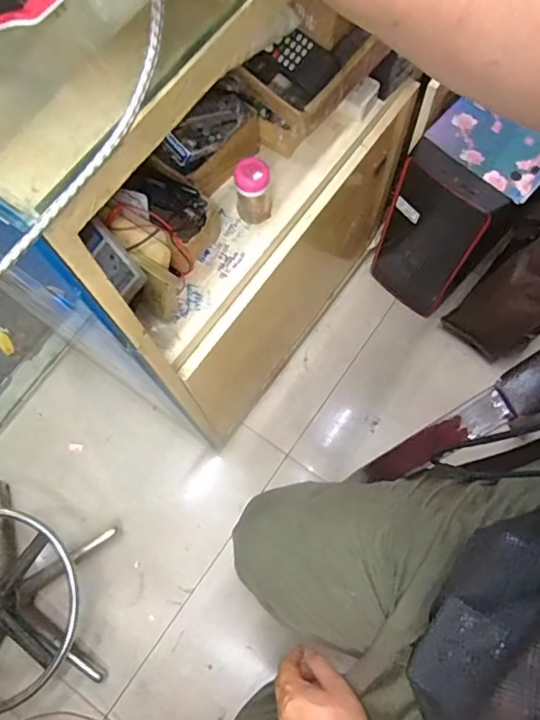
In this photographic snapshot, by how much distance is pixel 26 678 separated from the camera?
1.03 m

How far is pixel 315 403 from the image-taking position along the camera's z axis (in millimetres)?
1198

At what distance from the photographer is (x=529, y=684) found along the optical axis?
327 millimetres

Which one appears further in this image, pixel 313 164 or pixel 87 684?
pixel 87 684

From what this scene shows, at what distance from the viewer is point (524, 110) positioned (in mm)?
324

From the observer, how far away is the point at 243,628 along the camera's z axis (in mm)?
1048

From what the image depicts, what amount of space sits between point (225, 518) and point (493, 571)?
0.77 meters

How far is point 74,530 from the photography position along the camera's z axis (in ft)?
3.64

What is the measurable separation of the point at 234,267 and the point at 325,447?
1.882 ft

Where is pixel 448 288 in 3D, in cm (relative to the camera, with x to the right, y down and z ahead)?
(41.3, -16.1, 122.5)

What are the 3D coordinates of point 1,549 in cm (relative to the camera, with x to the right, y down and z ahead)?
(-54.3, 38.7, 105.8)

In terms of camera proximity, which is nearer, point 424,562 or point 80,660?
point 424,562

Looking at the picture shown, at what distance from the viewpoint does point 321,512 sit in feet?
1.79

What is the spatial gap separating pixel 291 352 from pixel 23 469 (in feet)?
2.12

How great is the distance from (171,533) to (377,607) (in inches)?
26.89

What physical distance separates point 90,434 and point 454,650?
0.95 m

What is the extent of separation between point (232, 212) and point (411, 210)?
415mm

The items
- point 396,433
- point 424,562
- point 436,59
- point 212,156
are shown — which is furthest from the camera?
point 396,433

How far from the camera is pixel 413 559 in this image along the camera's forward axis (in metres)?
0.50

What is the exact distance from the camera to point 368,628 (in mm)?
514

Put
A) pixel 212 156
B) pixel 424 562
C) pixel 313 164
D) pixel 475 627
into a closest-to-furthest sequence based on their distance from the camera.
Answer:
pixel 475 627
pixel 424 562
pixel 212 156
pixel 313 164

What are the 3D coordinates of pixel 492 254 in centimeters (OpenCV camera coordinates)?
(48.4, -22.5, 115.0)

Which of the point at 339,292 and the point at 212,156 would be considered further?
the point at 339,292
